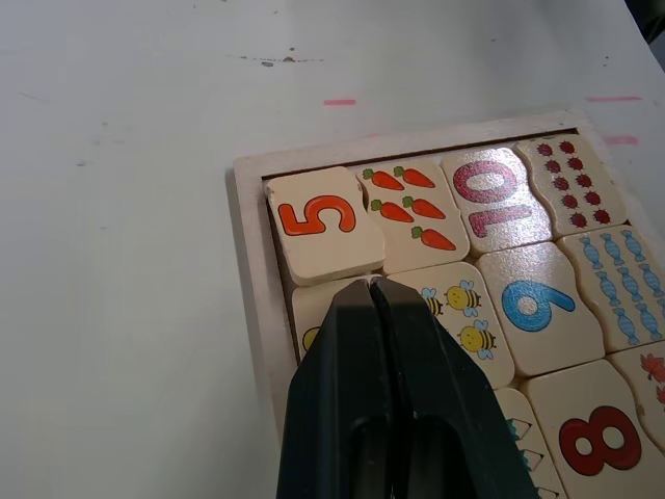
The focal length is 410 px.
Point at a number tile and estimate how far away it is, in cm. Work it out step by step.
Position in the image: (553, 333)
Endpoints: (519, 248), (565, 366)
Size in pixels = sqrt((565 - 519)^2 + (366 - 248)^2) = 127 px
Actual size: about 3.5 cm
Distance from the camera = focal length * actual size / size in pixels = 410 * 3.5 / 127 = 11.3 cm
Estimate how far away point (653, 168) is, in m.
0.145
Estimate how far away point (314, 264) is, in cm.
11.9
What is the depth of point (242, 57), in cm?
15.5
